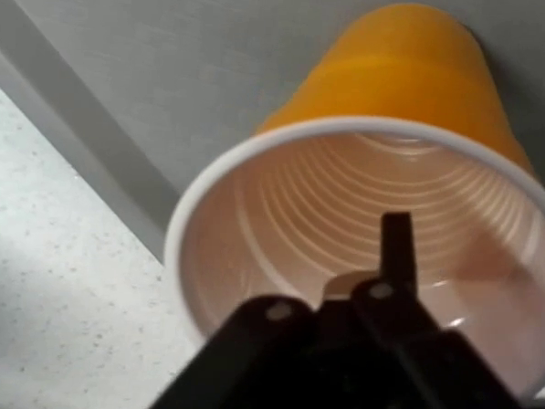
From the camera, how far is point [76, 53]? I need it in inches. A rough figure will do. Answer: Point [76, 53] is at a depth of 11in.
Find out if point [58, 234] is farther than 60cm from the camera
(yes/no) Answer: no
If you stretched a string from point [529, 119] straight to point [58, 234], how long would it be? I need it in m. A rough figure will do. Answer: Between point [529, 119] and point [58, 234], the distance is 0.22m.
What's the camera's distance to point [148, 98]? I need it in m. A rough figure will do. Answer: The distance between the lens and point [148, 98] is 0.27m.
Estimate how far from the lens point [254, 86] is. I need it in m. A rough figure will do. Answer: The z-distance from the camera to point [254, 86] is 0.26m.
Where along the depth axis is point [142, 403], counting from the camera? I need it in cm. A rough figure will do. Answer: In this image, the depth of point [142, 403] is roughly 39cm.
